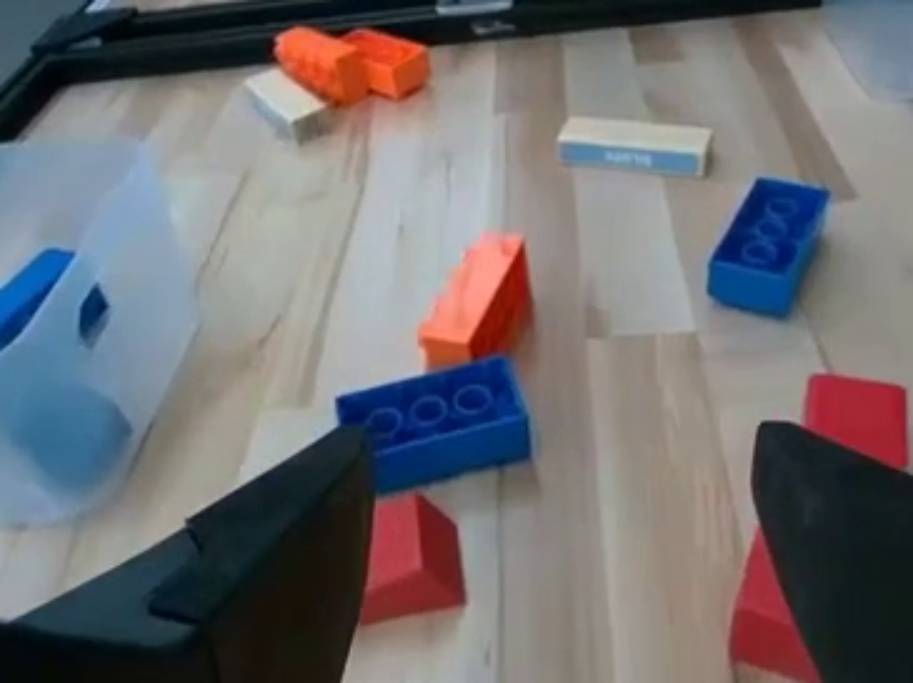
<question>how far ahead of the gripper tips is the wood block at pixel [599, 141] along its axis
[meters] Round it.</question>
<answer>0.33 meters</answer>
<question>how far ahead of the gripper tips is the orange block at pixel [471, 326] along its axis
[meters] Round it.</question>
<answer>0.18 meters</answer>
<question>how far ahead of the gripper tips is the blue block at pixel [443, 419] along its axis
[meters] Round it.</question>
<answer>0.16 meters</answer>
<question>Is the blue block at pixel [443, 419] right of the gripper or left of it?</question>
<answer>Left</answer>
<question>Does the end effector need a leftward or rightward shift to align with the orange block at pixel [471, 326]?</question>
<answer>Left</answer>
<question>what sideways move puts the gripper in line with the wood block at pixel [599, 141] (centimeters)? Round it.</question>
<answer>Right by 5 centimeters</answer>
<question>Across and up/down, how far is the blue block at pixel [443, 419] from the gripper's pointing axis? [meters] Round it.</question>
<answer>Left by 0.03 meters; down by 0.07 meters</answer>
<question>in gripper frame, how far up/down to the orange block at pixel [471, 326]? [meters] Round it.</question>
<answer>Down by 0.05 meters</answer>
